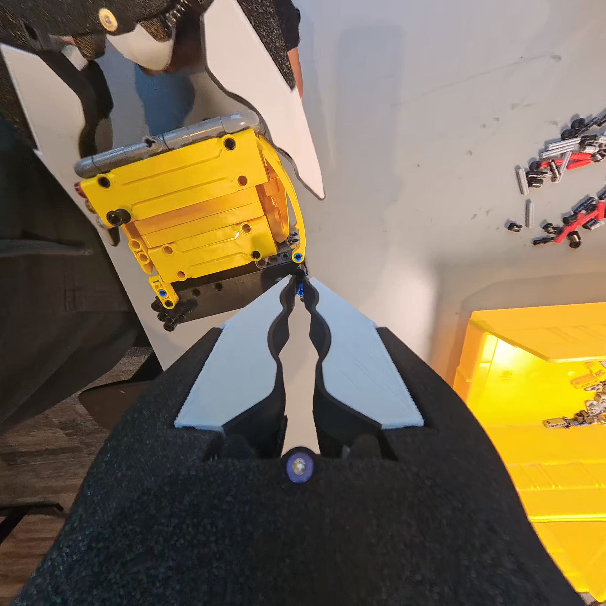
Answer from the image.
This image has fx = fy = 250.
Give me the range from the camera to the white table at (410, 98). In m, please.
0.200m.
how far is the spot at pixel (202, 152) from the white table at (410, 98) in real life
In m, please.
0.179m.
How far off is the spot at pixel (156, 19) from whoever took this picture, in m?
0.101m.
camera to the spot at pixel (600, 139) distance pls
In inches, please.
8.0in.
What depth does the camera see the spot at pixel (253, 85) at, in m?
0.119m.
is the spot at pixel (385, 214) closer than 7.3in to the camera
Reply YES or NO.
NO.
